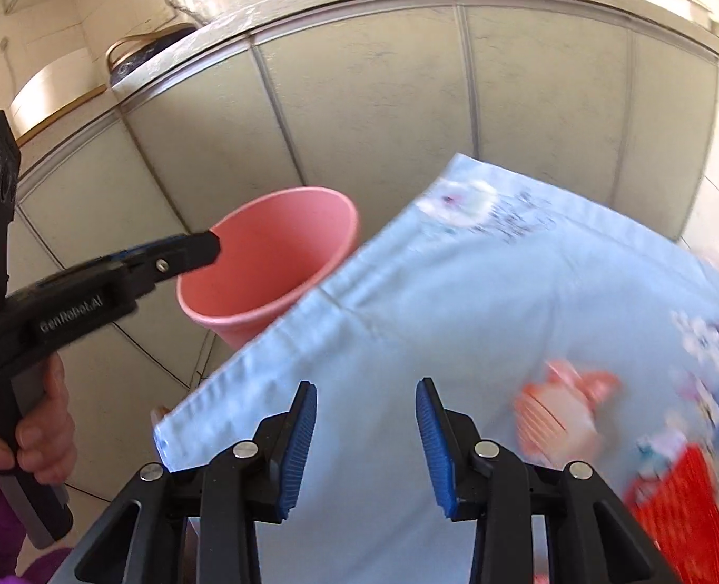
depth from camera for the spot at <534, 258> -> Roughly 25.7 cm.
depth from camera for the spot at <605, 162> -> Roughly 57.6 cm.
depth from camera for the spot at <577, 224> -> Roughly 26.2 cm.
